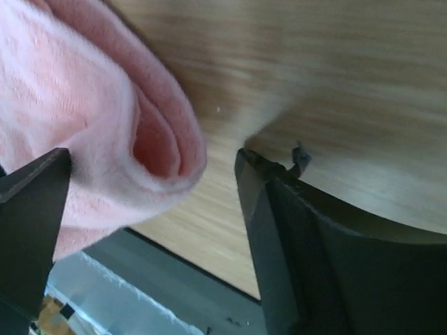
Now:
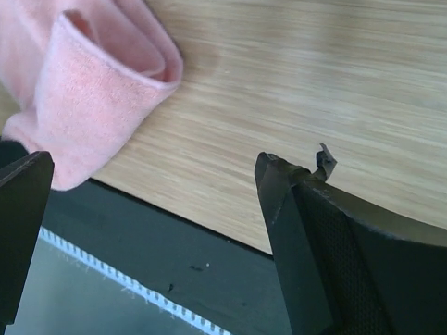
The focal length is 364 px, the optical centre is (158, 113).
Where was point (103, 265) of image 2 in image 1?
[134, 288]
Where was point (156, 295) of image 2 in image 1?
[195, 330]
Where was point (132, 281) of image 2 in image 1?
[167, 310]
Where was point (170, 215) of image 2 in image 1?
[191, 264]
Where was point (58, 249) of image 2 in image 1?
[88, 262]
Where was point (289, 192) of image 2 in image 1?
on the gripper
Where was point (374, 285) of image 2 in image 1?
on the gripper
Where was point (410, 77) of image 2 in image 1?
out of view
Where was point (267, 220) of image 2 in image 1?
on the gripper
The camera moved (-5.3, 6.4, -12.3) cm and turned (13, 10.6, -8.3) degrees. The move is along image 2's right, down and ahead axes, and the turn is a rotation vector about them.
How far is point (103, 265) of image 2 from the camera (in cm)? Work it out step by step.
Match in image 1: (134, 288)
Lens distortion: small
With the camera's turn undone = (134, 288) rotated by (-13, -10.6, 8.3) degrees = (18, 402)
Parallax in y = 402 − 265 = 137 px
Pixels from centre = 402 − 113 = 289 px
Depth = (focal length × move down − pixels from centre × move ahead) / parallax = (364 × 6.4 − 289 × (-12.3)) / 137 = (2329.6 − (-3554.7)) / 137 = 5884.3 / 137 = 43.0 cm
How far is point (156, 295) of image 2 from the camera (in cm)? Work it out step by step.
Match in image 1: (195, 330)
Lens distortion: small
With the camera's turn undone = (195, 330) rotated by (-13, -10.6, 8.3) degrees = (83, 463)
Parallax in y = 463 − 295 = 168 px
Pixels from centre = 463 − 113 = 350 px
Depth = (focal length × move down − pixels from centre × move ahead) / parallax = (364 × 6.4 − 350 × (-12.3)) / 168 = (2329.6 − (-4305)) / 168 = 6634.6 / 168 = 39.5 cm
